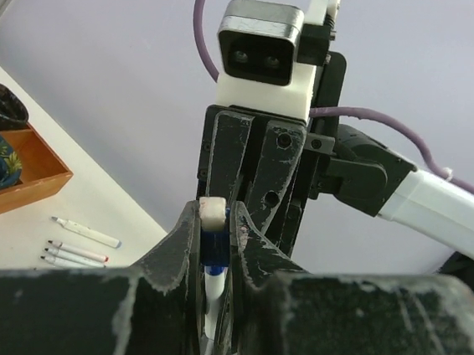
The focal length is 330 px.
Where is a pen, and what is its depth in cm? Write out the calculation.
Position in the image: (71, 225)
Opposite edges: (51, 217), (120, 245)
Apparent size = √((120 − 51)² + (245 − 217)²) = 74 px
True size ≈ 11.1 cm
Depth = focal length × true size ÷ apparent size = 330 × 11.1 ÷ 74 = 49.5 cm
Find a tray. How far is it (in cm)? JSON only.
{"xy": [47, 164], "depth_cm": 47.3}
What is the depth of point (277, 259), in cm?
8.3
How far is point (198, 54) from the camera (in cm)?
63.0
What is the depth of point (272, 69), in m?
0.187
